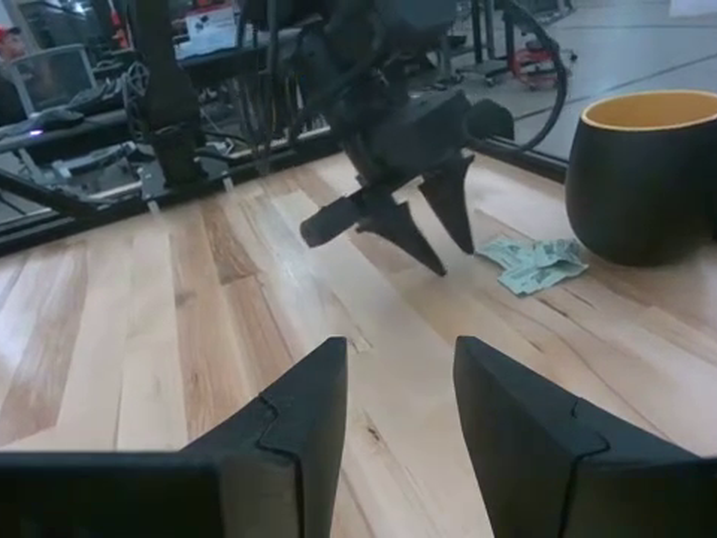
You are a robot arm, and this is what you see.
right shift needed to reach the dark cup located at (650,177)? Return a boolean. true
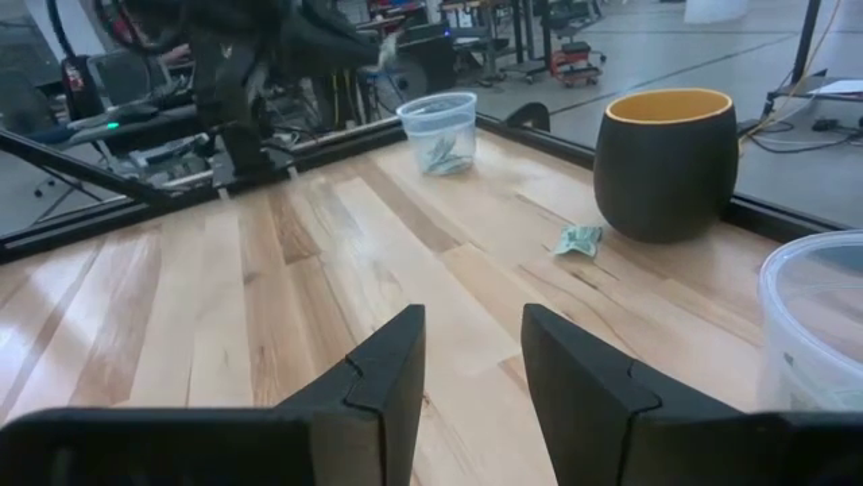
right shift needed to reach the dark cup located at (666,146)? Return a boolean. true
